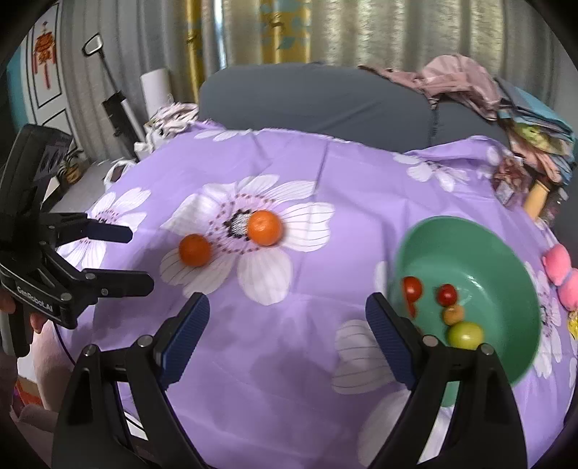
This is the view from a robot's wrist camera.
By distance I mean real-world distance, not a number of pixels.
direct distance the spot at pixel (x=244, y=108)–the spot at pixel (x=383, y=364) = 71.6 centimetres
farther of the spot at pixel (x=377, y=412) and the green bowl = the green bowl
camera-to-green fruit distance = 15.7 centimetres
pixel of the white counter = not found
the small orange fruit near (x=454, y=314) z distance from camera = 18.2 centimetres
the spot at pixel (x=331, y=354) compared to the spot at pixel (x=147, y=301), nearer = the spot at pixel (x=331, y=354)
